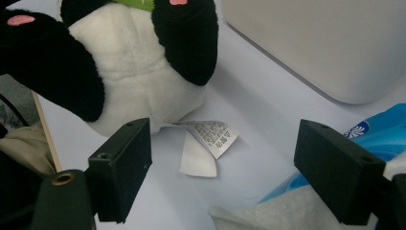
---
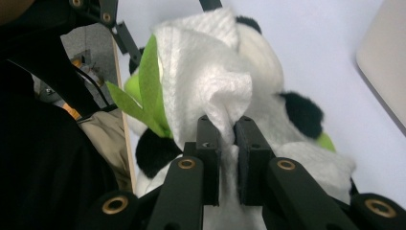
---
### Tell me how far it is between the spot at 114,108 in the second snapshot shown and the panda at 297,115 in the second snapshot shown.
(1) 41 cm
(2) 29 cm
(1)

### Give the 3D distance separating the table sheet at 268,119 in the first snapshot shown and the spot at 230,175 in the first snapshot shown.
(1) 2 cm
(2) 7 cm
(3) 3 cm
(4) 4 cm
(2)

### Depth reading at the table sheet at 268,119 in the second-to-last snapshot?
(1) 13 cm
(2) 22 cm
(2)

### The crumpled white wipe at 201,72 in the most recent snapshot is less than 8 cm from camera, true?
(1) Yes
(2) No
(2)

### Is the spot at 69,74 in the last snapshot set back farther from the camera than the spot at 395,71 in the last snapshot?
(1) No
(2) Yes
(2)

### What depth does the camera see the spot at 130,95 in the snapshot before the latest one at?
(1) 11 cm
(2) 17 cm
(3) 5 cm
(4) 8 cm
(2)

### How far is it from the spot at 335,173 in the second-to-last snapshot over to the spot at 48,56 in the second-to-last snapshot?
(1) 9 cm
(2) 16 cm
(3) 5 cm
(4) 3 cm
(2)

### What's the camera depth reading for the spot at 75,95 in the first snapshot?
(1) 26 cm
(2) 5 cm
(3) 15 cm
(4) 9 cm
(3)

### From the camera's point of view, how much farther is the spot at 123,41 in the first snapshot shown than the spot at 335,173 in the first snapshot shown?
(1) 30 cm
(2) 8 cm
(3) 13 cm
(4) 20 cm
(2)

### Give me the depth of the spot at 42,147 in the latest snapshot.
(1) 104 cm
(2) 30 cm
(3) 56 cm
(2)

